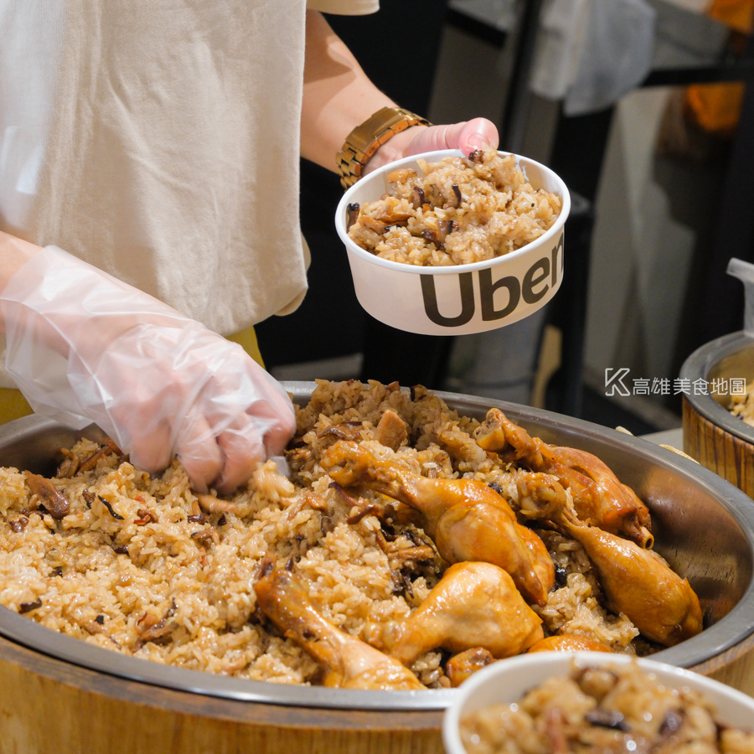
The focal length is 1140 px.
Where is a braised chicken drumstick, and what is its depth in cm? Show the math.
Pixel: (452, 517)
Endpoints: (332, 446), (553, 574)
Apparent size = sqrt((553 - 332)^2 + (574 - 446)^2) = 255 px
Physical size: about 13.8 cm
Depth = focal length * physical size / apparent size = 1140 * 13.8 / 255 = 61.7 cm
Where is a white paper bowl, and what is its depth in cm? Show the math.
Pixel: (456, 283)
Endpoints: (352, 271), (561, 266)
Apparent size = sqrt((561 - 352)^2 + (271 - 266)^2) = 209 px
Physical size: about 12.3 cm
Depth = focal length * physical size / apparent size = 1140 * 12.3 / 209 = 67.1 cm
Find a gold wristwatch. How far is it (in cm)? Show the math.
Pixel: (372, 140)
Endpoints: (338, 171), (406, 110)
Apparent size = sqrt((406 - 338)^2 + (171 - 110)^2) = 91 px
Physical size: about 6.7 cm
Depth = focal length * physical size / apparent size = 1140 * 6.7 / 91 = 83.9 cm
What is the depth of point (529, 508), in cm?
64.6
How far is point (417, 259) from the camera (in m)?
0.669
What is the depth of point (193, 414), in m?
0.664
